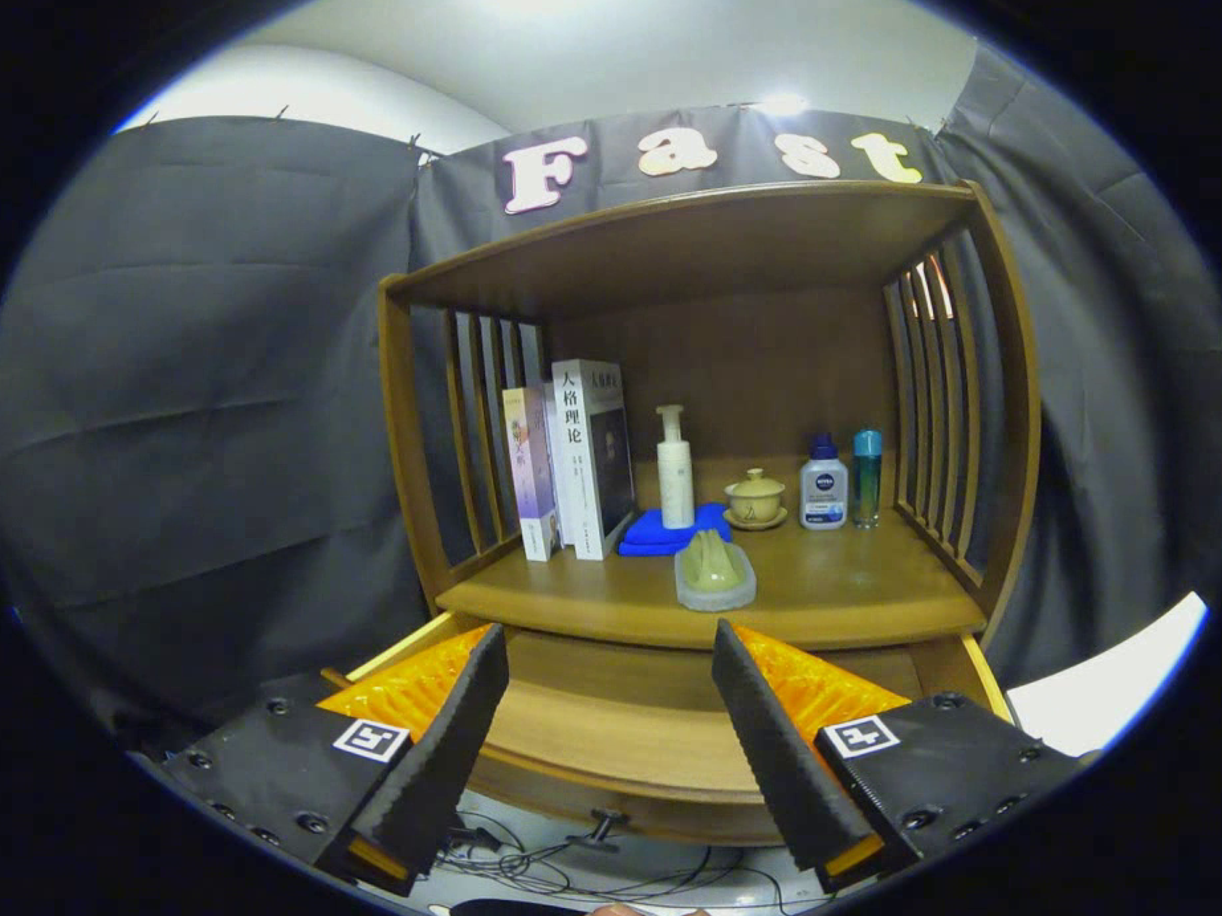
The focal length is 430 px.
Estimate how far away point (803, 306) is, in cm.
54.4
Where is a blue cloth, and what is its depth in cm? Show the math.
Position in the image: (660, 536)
Edge pixels: (623, 537), (729, 524)
Span in the image = sqrt((729 - 623)^2 + (537 - 524)^2) = 107 px
True span ≈ 13.3 cm
Distance = focal length * true span / span in the image = 430 * 13.3 / 107 = 53.4 cm
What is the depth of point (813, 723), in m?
0.075
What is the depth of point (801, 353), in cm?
56.1
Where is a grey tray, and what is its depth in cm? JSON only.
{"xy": [715, 575], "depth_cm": 35.3}
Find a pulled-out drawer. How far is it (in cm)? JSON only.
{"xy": [606, 735], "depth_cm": 30.8}
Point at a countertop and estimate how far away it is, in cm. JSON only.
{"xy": [859, 602], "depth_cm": 31.9}
